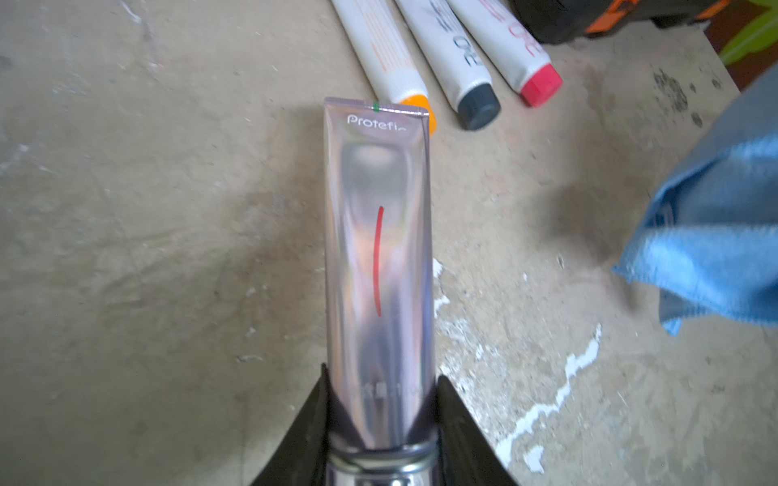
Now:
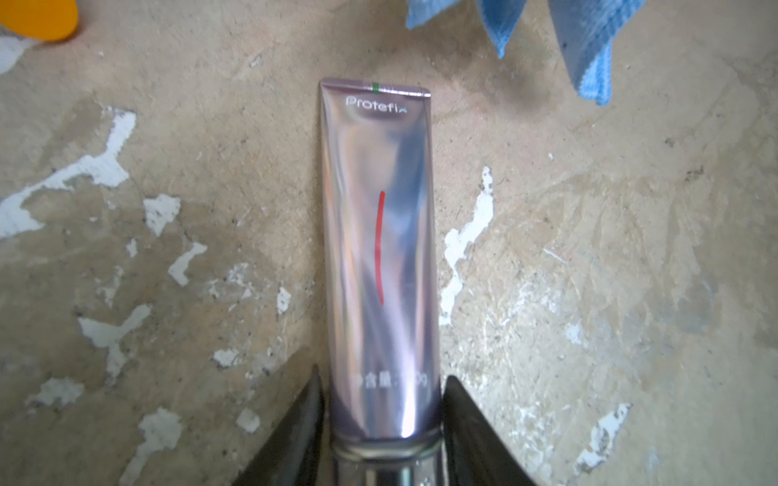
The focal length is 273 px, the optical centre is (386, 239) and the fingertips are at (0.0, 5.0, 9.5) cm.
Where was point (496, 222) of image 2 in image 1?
[597, 362]
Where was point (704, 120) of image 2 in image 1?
[733, 356]
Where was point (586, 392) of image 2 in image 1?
out of view
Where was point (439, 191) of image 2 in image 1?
[570, 327]
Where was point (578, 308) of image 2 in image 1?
[627, 439]
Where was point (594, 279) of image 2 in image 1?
[641, 426]
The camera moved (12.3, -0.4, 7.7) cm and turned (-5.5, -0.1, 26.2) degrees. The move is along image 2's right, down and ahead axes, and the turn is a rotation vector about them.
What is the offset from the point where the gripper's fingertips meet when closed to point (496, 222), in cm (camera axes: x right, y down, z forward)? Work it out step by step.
In image 1: (597, 362)
Lens distortion: small
Without the rotation = (597, 362) rotated by (5.5, 0.1, -26.2) degrees = (620, 231)
Shift in x = 620 - 496 = 124 px
Pixels from centre = 620 - 386 = 234 px
Depth = (focal length × move right - pixels from centre × move ahead) / shift = (273 × 12.3 - 234 × 7.7) / 124 = (3357.9 - 1801.8) / 124 = 1556.1 / 124 = 12.5 cm
Right of the camera = (x - centre x) × depth / focal length = (496 - 386) × 12.5 / 273 = 5.0 cm
Down from the camera = (y - centre y) × depth / focal length = (222 - 239) × 12.5 / 273 = -0.8 cm
Offset = (right, down, depth) - fingertips = (5.0, -0.8, 12.5) - (0.0, 5.0, 9.5) = (5.0, -5.8, 3.0) cm
If I closed now, would that point be between the fingertips? no
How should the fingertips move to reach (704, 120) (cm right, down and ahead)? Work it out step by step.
In image 1: (733, 356)
Lens distortion: small, but non-square pixels can throw off triangulation
Estimated depth ≈ 16.9 cm
Right of the camera ≈ 19.8 cm
Down from the camera ≈ -6.9 cm
Offset = (right, down, depth) - fingertips = (19.8, -6.9, 16.9) - (0.0, 5.0, 9.5) = (19.8, -11.9, 7.4) cm
If I closed now, would that point be between the fingertips? no
